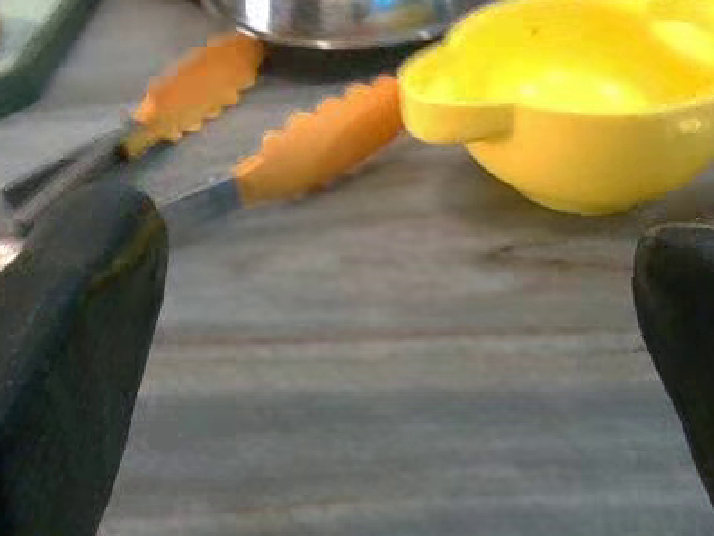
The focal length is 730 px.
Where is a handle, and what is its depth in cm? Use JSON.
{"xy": [321, 144], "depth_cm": 27.5}
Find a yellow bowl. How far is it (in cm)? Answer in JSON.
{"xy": [608, 135], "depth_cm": 21.9}
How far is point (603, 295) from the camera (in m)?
0.229
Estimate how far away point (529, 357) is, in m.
0.214
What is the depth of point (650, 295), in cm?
9.7
